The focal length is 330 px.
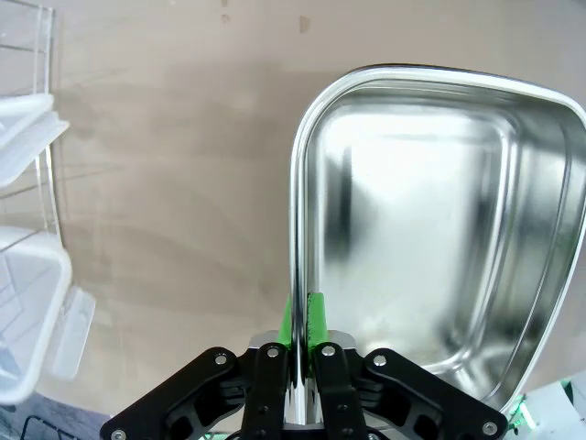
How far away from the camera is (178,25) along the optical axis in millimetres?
198

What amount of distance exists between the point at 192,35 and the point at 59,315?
21.2 cm

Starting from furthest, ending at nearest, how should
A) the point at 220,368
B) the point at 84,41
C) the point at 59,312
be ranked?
the point at 84,41
the point at 59,312
the point at 220,368

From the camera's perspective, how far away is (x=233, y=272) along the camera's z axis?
0.261 m

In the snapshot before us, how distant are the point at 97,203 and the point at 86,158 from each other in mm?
38

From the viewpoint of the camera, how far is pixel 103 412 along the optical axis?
1.063ft

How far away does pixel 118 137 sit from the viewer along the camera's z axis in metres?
0.223

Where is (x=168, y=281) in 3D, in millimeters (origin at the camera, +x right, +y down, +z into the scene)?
(-106, 52, 263)

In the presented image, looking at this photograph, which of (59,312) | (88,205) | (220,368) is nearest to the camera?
(220,368)

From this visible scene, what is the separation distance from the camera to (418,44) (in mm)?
206

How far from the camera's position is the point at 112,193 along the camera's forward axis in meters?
0.237

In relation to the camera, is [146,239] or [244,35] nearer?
[244,35]

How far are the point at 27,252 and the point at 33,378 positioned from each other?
0.112 metres

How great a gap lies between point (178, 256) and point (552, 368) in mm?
502

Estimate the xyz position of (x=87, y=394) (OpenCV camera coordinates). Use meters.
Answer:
(-0.255, 0.215, 0.314)

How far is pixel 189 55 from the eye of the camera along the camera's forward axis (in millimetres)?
206

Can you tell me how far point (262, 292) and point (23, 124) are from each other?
21.5 cm

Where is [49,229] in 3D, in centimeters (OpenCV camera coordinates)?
(-22.1, 0.8, 24.4)

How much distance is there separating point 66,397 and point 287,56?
467mm

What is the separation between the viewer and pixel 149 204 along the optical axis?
0.791ft

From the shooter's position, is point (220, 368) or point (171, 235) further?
point (171, 235)

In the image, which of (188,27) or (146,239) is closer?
(188,27)

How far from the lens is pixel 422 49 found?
207 millimetres
